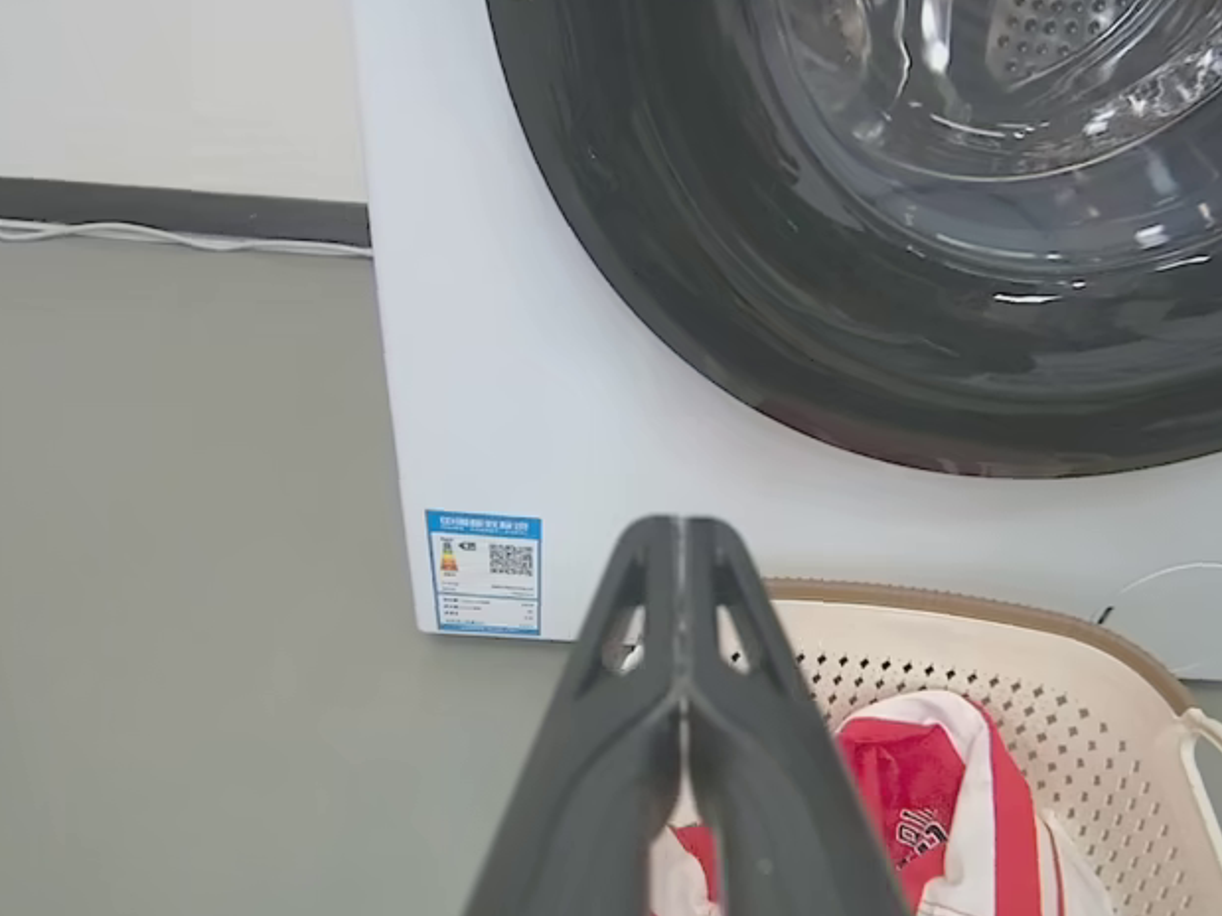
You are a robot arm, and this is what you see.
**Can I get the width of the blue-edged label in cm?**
Approx. 6.5 centimeters.

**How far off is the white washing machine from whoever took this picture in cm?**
Approx. 43.7 centimeters.

